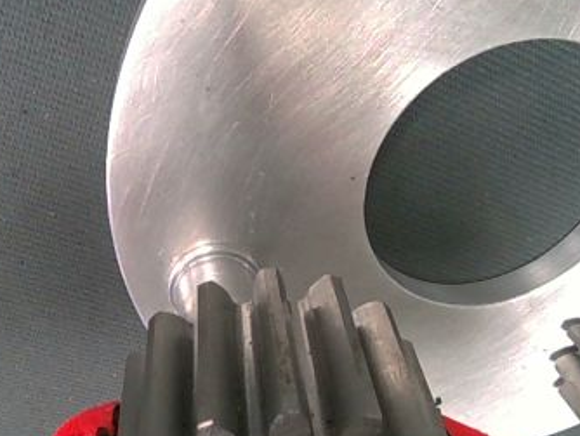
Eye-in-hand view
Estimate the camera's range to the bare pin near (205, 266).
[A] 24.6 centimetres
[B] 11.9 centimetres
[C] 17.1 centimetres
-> B
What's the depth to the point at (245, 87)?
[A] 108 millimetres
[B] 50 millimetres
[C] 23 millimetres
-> A
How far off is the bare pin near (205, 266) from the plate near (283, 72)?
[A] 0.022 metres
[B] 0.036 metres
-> B
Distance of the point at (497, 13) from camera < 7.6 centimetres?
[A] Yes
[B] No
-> B
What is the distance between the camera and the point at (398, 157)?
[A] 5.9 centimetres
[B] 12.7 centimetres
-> B
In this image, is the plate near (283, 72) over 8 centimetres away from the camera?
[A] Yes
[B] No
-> A
